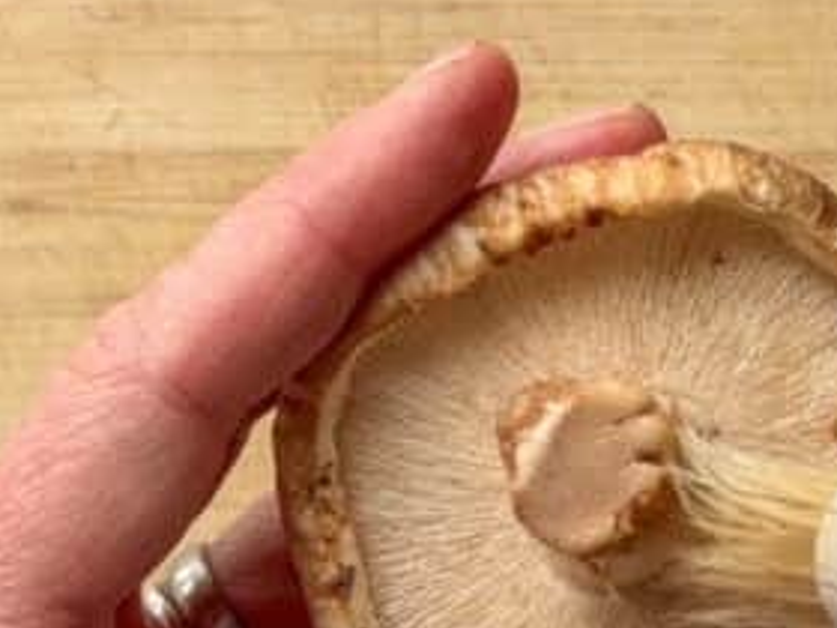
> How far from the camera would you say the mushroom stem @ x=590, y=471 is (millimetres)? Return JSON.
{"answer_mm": 419}
